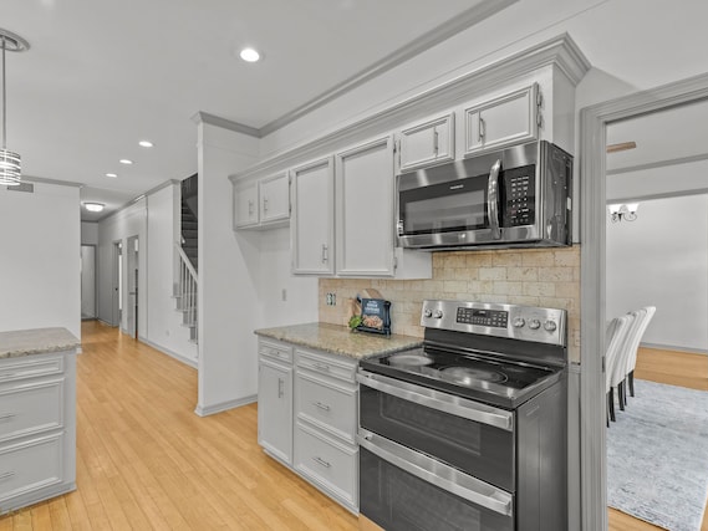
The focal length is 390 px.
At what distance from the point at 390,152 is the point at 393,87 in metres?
0.73

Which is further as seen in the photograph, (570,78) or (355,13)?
(355,13)

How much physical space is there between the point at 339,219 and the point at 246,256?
1.59 m

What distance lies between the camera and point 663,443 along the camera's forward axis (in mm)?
3085

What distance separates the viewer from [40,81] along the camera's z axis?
295 cm

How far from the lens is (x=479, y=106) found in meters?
1.98

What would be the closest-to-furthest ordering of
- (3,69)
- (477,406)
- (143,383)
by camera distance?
(477,406), (3,69), (143,383)

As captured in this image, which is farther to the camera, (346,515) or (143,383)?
(143,383)

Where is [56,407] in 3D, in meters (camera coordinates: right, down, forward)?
(-1.81, 0.86, 2.28)

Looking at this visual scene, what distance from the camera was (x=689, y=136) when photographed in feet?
13.3

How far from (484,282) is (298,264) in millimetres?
1498

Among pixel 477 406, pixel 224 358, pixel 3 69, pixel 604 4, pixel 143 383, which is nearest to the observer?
pixel 477 406

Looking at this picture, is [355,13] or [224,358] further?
[224,358]

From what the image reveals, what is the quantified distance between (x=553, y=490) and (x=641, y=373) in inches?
175

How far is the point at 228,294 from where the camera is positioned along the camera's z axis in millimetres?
3815

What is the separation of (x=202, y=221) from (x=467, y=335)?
2.67 m

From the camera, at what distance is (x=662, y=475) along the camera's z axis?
262cm

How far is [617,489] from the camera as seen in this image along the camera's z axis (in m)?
2.47

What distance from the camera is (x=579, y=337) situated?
1940 mm

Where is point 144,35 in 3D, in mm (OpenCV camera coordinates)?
(-1340, -1473, 2425)

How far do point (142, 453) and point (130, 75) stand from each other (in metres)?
2.92

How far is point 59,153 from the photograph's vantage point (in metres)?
4.74

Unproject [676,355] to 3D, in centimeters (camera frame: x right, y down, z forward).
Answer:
(502, 140, 629)
